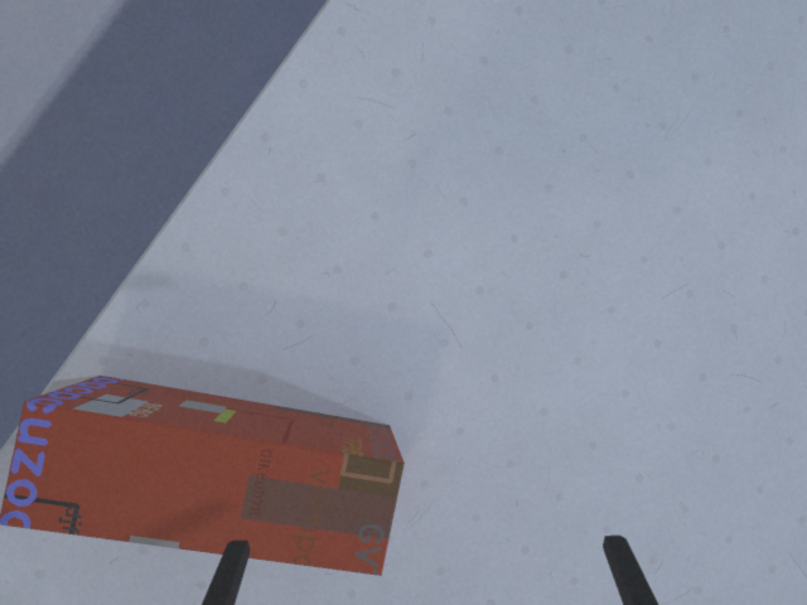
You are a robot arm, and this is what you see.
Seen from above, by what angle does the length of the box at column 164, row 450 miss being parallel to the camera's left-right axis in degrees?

12

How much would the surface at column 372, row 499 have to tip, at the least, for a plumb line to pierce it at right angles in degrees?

0

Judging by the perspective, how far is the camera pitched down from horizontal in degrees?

83

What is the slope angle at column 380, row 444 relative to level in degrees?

90

